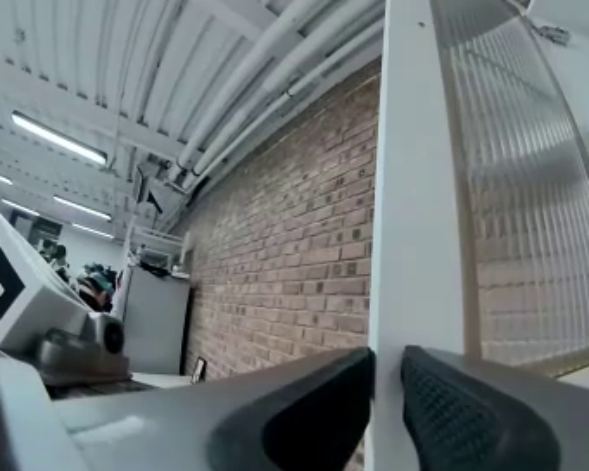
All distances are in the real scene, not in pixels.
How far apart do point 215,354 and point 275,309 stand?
81.2cm

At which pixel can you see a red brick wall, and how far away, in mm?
(277, 245), 1319 mm

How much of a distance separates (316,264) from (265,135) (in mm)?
1315

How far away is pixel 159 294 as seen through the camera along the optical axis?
229.7 cm

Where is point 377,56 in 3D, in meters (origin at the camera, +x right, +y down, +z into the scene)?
(0.355, -0.900, 1.084)

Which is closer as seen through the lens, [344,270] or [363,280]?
[363,280]

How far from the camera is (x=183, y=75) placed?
194.2 cm

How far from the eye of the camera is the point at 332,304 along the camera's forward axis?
879 mm

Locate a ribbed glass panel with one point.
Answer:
(527, 211)

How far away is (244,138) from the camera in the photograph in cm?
191.7

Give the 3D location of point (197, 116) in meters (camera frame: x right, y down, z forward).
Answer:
(-0.963, -1.087, 2.422)

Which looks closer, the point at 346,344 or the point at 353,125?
the point at 346,344

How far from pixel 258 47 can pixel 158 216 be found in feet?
9.957

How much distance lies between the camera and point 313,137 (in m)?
1.337

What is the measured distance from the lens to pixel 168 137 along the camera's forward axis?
283.6cm

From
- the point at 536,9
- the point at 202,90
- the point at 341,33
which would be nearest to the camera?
the point at 536,9

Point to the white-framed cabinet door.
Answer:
(405, 159)

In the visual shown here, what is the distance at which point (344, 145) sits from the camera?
3.505 feet

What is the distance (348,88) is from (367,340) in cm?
117.3

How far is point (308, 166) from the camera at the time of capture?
127.8 cm
